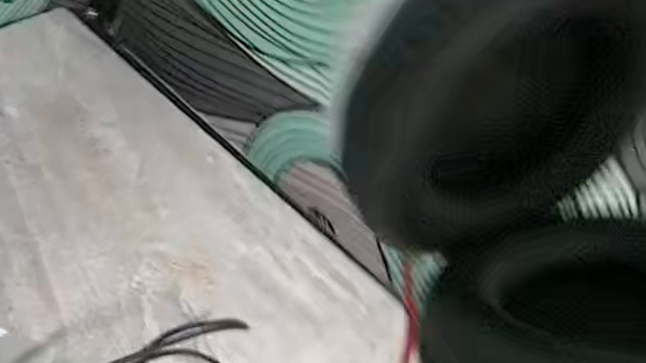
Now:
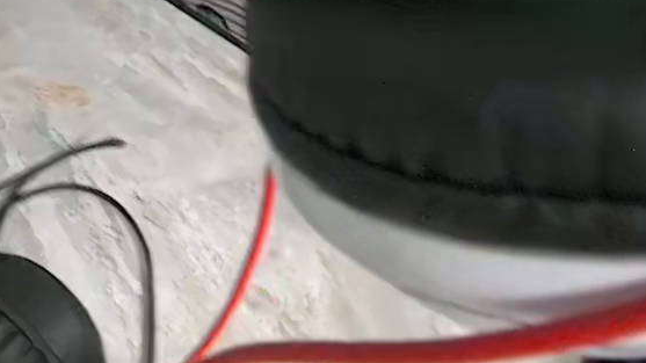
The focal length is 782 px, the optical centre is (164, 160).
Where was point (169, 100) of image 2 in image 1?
[281, 291]
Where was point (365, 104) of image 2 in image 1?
out of view
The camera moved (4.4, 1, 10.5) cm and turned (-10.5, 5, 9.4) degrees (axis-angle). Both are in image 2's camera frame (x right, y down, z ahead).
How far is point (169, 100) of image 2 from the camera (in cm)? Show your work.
In image 1: (281, 291)
Lens distortion: small, but non-square pixels can throw off triangulation
Depth ≈ 57.9 cm
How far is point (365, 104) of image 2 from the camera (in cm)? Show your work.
In image 1: out of view, so can't triangulate
Depth ≈ 9.1 cm
